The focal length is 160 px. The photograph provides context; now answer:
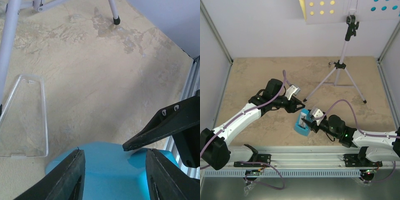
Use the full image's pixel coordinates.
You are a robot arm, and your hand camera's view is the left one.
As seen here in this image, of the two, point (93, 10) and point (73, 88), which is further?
point (93, 10)

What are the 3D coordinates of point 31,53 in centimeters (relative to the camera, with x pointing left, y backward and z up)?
(13.5, -33.2, 9.1)

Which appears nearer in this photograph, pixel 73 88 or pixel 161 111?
pixel 161 111

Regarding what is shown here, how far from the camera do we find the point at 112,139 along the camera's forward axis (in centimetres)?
31.8

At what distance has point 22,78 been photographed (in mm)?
303

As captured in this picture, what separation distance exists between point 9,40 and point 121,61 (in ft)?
0.883

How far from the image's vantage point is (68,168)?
0.232ft

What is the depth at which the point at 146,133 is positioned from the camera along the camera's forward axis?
13.3cm

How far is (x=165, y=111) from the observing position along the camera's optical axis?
0.560ft

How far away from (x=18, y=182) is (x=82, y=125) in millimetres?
129

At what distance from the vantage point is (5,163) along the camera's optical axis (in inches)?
9.47

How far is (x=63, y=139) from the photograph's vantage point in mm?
284

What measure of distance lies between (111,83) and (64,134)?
0.158 m

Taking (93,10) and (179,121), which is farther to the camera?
(93,10)

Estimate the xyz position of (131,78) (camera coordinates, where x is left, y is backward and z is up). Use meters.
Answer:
(-0.079, -0.410, 0.056)

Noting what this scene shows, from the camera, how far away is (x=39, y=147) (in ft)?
0.869

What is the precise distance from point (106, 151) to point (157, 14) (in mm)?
615
